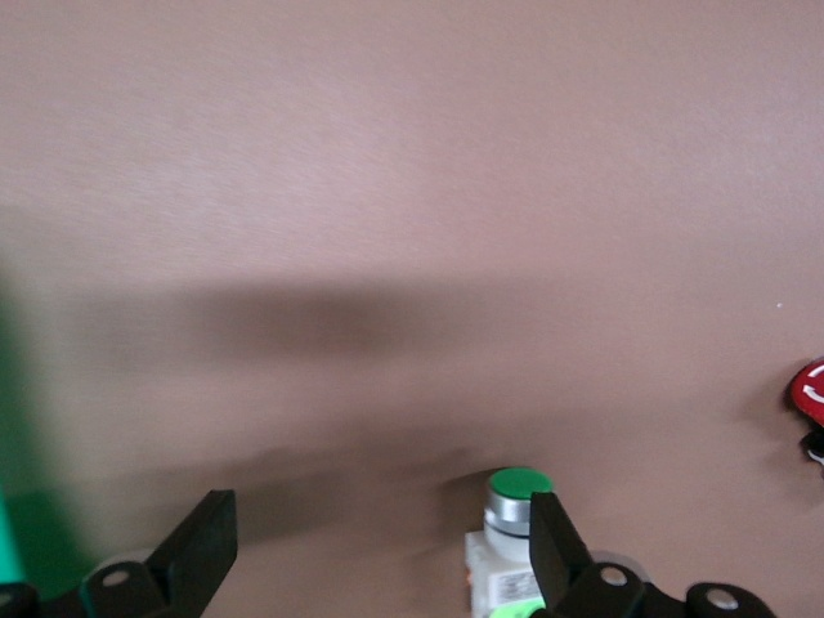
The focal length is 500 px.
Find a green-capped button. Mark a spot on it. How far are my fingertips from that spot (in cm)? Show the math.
Where the fingertips would meet: at (384, 503), depth ≈ 16.4 cm
Green-capped button: at (516, 483), depth ≈ 19.8 cm
Ahead = object depth − fingertip depth = 19.8 − 16.4 = 3.4 cm
Right of the fingertips ≈ 5.0 cm
Down from the fingertips ≈ 0.5 cm
Total distance = √(ahead² + right² + down²) = √(3.4² + 5.0² + 0.5²) = 6.1 cm
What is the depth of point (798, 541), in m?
0.255
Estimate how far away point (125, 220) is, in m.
0.168
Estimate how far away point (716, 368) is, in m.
0.229
